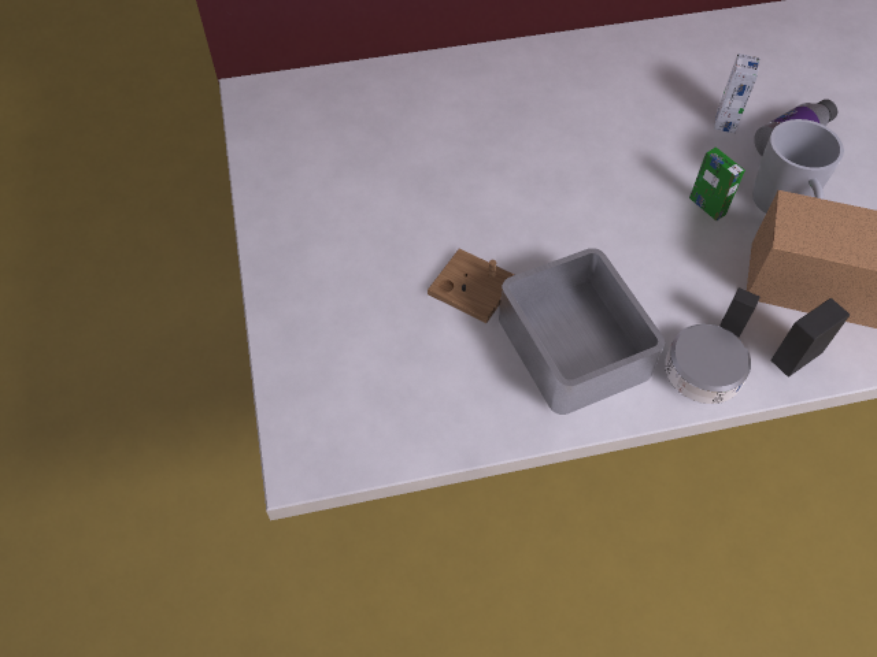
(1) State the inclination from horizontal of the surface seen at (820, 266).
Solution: ~89 deg
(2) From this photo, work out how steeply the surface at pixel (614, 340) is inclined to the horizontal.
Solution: ~0 deg
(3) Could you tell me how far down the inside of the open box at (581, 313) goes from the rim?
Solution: ~5.5 cm
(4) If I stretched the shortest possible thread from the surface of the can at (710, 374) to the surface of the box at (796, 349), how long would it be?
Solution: ~3.6 cm
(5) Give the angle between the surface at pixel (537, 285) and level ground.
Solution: ~90 deg
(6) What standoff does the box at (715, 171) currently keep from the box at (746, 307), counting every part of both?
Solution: ~15.0 cm
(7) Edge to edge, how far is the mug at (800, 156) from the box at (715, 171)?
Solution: ~3.7 cm
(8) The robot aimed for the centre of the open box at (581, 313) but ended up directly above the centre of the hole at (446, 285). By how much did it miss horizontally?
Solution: ~16.1 cm
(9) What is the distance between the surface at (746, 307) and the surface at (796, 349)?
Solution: ~6.8 cm
